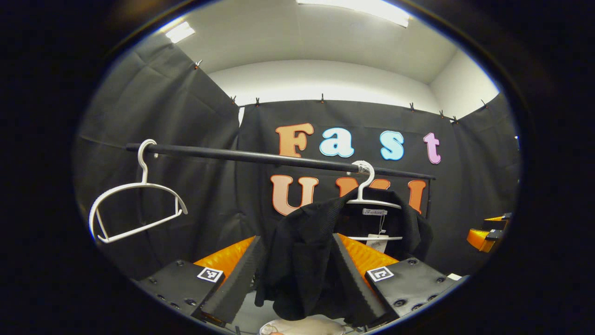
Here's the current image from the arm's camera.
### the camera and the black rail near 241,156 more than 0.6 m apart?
no

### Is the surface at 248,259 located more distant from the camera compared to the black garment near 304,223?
no

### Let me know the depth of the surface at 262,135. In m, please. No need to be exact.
1.05

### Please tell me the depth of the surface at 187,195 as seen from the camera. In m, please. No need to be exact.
0.60

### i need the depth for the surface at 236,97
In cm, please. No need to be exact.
108

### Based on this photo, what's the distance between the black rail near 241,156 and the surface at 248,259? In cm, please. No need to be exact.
18

